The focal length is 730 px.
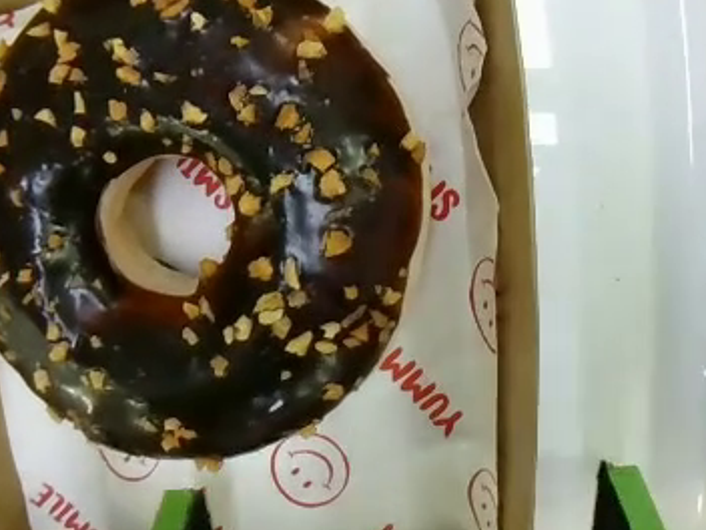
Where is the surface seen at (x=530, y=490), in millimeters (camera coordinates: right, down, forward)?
(32, 40, 124)

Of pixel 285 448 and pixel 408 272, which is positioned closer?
pixel 408 272

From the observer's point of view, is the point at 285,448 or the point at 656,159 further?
the point at 285,448

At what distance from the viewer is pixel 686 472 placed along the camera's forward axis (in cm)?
14.4

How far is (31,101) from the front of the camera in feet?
0.381

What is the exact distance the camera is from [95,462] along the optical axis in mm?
167

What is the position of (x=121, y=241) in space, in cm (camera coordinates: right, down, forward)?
(-4.4, -0.4, 13.4)

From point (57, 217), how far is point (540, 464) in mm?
110

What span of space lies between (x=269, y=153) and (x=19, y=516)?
0.123 meters

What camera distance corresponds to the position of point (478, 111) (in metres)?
0.130

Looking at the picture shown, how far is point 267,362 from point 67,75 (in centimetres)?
5.9

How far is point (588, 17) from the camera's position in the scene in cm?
12.7

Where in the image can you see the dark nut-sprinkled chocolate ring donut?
(47,290)

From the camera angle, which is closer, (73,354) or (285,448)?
(73,354)

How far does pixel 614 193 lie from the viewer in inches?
5.28

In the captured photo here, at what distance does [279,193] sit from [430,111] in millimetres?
41

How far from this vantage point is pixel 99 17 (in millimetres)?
113

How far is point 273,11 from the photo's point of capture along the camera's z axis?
0.111 meters
